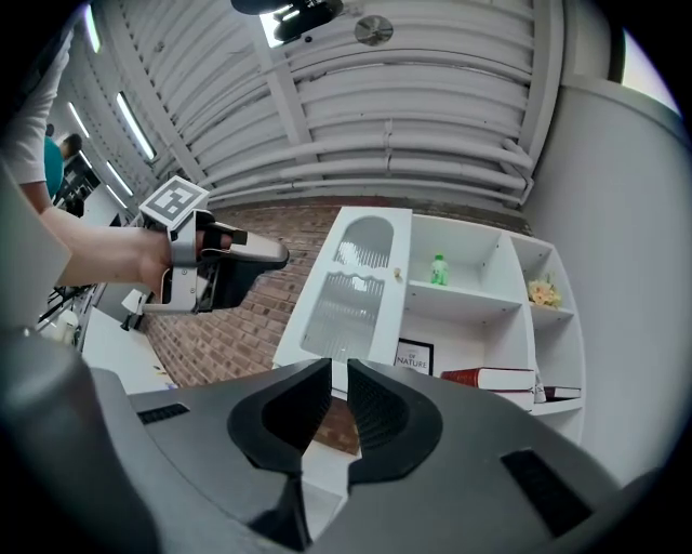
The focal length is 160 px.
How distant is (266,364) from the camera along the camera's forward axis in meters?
0.698

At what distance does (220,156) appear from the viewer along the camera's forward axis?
62.46 inches

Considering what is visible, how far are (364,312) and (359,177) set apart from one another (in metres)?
1.159

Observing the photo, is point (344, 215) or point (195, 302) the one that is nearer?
point (195, 302)

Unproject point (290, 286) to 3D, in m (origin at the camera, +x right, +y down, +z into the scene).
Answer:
(-0.303, 0.048, 0.918)

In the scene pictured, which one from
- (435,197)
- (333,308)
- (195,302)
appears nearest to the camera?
(195,302)

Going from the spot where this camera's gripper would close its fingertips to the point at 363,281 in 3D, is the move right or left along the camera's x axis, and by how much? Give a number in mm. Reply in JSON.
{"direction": "right", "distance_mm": 69}

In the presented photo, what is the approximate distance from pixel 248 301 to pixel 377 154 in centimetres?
135.3

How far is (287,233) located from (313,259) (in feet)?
1.272

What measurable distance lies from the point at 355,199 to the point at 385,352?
124.7 cm

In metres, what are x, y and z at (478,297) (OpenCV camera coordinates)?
(0.401, 0.056, 0.400)

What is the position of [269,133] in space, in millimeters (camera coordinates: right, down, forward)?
(-751, -1489, 1275)

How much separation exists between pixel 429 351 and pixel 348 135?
169.7 centimetres

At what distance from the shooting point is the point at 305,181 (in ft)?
4.381

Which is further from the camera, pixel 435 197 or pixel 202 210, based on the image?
pixel 435 197

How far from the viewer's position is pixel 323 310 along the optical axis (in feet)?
1.492

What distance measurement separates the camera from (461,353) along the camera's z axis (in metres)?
0.506

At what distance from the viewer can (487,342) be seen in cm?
48.0

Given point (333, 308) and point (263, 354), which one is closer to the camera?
point (333, 308)

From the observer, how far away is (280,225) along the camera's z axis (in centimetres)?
127.8

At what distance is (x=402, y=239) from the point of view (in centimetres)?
52.8

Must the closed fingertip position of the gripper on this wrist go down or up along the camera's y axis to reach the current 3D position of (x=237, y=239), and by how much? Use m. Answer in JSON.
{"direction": "up", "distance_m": 0.099}

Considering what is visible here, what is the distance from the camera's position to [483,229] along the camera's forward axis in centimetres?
52.0

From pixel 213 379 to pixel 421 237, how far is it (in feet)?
4.253

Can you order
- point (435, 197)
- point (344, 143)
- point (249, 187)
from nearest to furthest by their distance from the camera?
point (344, 143) < point (435, 197) < point (249, 187)

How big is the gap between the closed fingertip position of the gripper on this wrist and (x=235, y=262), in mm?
169

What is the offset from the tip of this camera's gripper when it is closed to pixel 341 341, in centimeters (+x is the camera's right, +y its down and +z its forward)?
(0.3, 10.8, 29.3)
